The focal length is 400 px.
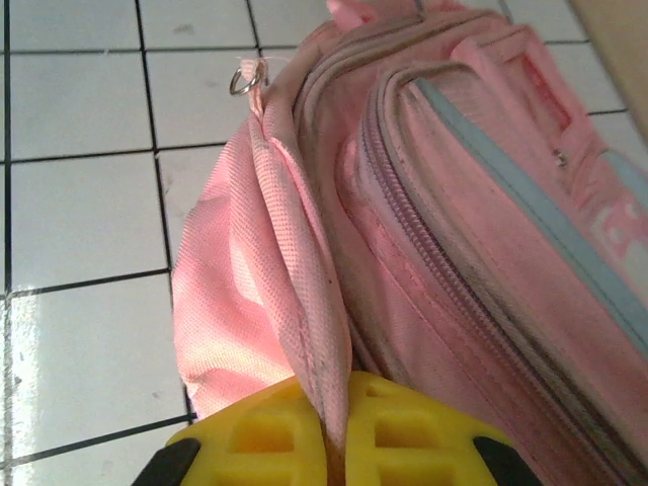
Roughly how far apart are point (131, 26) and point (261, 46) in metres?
0.113

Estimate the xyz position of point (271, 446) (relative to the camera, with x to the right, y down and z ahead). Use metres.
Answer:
(-0.009, 0.036, 0.072)

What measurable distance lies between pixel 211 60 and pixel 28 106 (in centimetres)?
14.7

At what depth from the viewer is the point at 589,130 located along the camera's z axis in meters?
0.318

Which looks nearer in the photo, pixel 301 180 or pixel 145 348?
pixel 301 180

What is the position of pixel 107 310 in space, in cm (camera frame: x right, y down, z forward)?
(-14.4, 4.2, 26.5)

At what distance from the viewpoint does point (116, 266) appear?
0.906ft

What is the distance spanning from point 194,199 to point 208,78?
0.117 metres

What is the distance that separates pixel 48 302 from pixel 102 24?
242mm

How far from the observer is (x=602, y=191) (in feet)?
0.991

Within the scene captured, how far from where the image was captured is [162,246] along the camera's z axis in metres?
0.287

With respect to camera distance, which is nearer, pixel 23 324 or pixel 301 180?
pixel 301 180

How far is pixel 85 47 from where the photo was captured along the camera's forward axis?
330 mm

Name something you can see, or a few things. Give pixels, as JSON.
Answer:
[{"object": "small metal ring", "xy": [242, 79]}]

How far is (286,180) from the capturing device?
0.311ft

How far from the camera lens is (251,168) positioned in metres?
0.105

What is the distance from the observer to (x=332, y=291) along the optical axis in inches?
3.33

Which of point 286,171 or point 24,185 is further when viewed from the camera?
point 24,185
